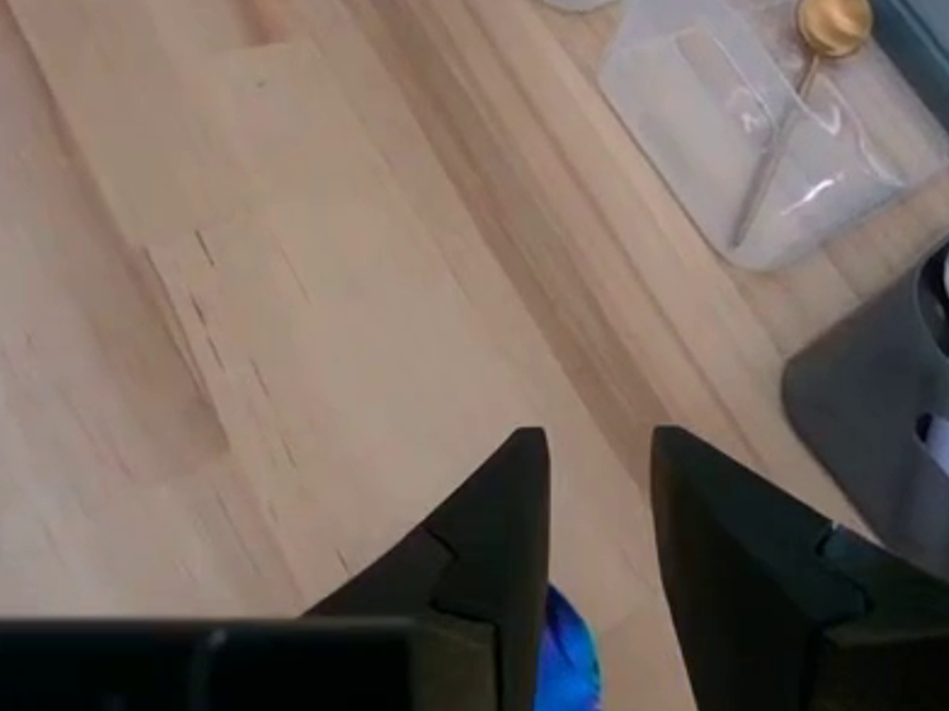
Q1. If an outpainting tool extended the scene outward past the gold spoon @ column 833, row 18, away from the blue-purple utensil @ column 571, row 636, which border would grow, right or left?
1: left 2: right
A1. 2

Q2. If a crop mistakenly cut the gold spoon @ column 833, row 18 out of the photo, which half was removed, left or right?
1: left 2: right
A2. 2

